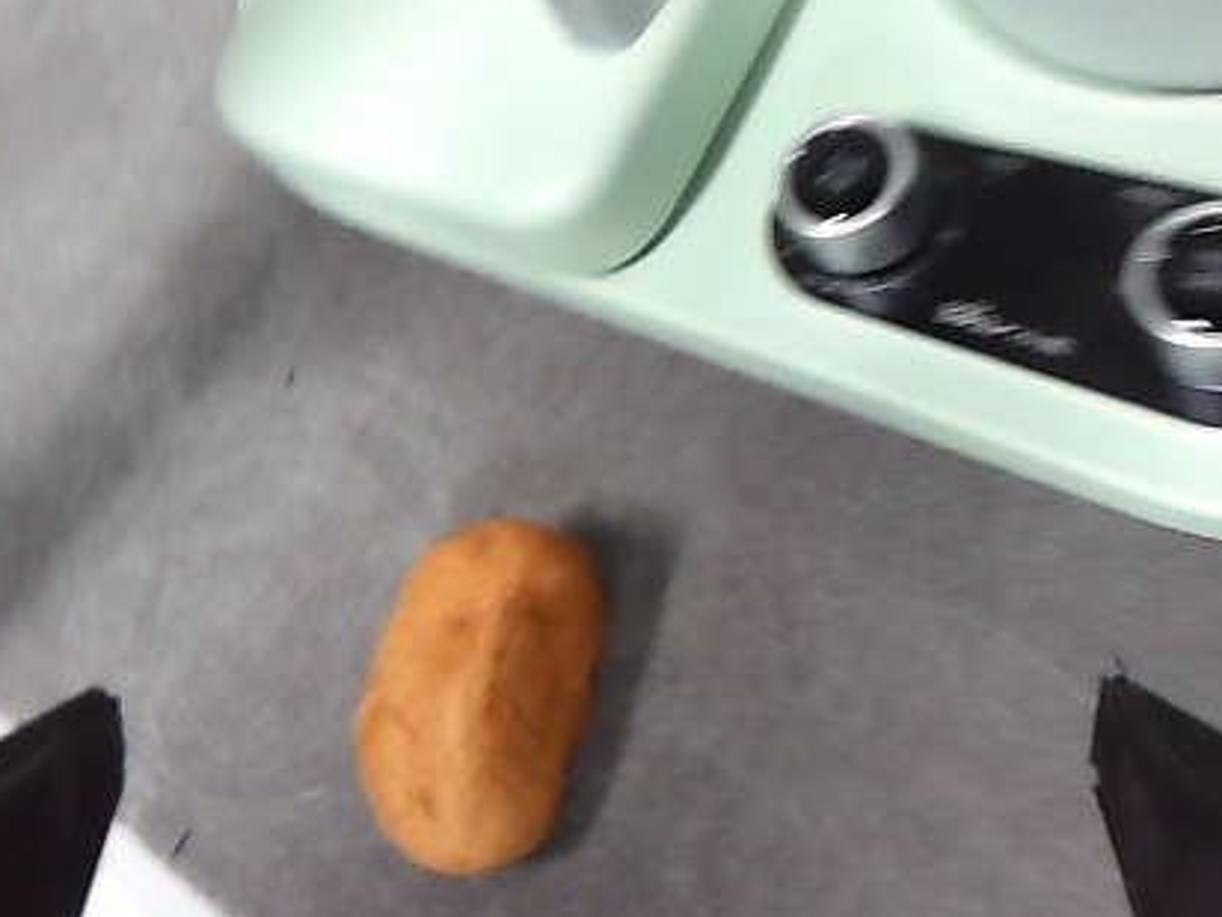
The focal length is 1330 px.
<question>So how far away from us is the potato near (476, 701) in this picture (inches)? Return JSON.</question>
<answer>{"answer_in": 13.1}</answer>
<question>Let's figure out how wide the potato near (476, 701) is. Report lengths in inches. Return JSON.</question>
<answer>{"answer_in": 2.3}</answer>
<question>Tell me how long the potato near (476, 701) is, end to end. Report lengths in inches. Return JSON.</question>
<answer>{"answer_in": 3.5}</answer>
